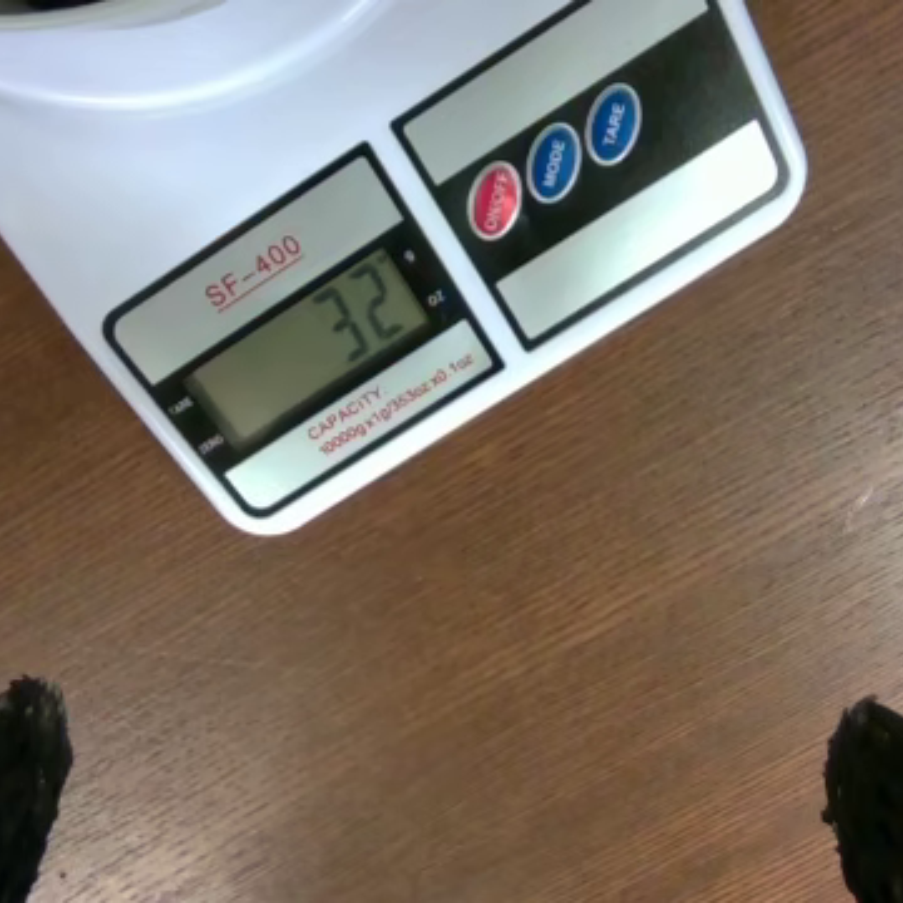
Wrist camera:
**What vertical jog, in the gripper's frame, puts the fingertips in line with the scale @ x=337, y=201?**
4.5 centimeters up

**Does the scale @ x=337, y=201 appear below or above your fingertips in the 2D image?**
above

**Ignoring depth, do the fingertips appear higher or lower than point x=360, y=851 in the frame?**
higher

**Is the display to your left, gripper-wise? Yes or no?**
yes

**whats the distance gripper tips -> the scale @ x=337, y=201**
11.5 centimeters

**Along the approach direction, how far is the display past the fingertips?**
10.0 centimeters

